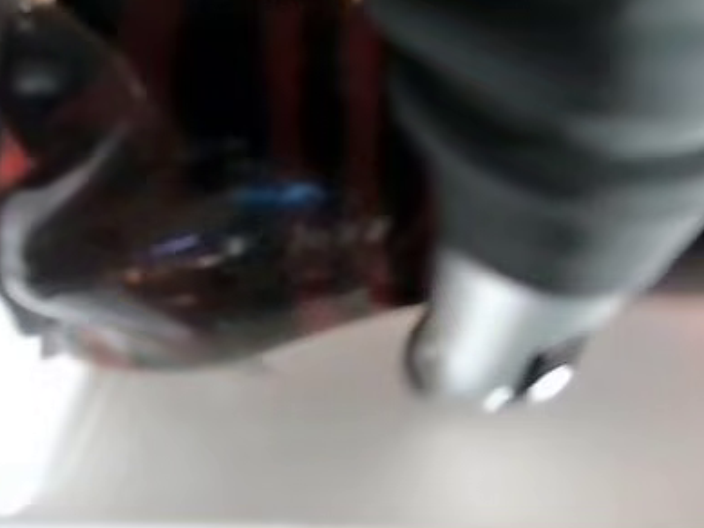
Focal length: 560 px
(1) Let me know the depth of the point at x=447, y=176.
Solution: 0.082 meters
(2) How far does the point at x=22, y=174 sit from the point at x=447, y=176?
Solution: 0.081 meters
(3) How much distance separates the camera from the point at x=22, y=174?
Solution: 0.104 meters
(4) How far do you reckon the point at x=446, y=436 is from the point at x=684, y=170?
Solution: 0.077 meters
